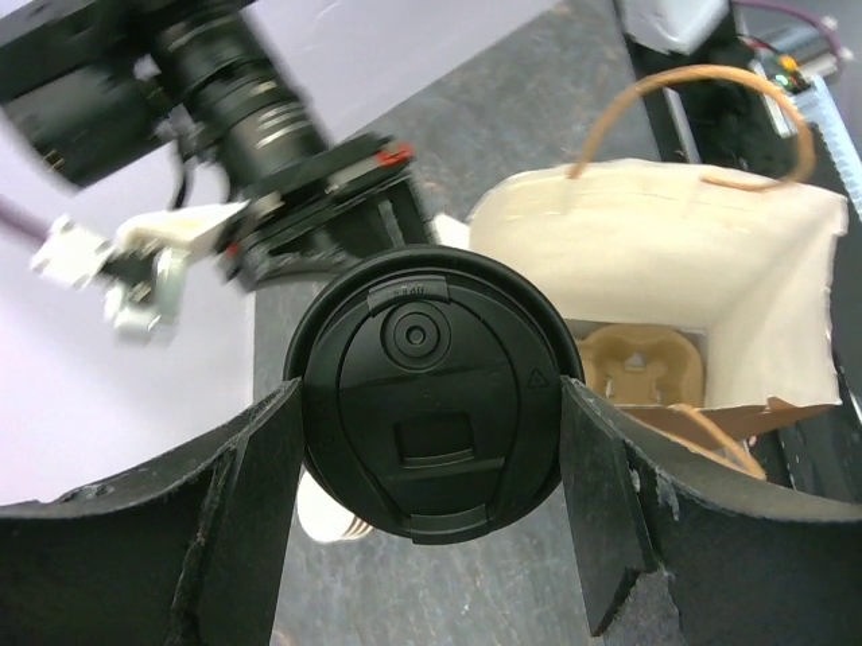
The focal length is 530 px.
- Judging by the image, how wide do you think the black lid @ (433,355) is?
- 7.7 cm.
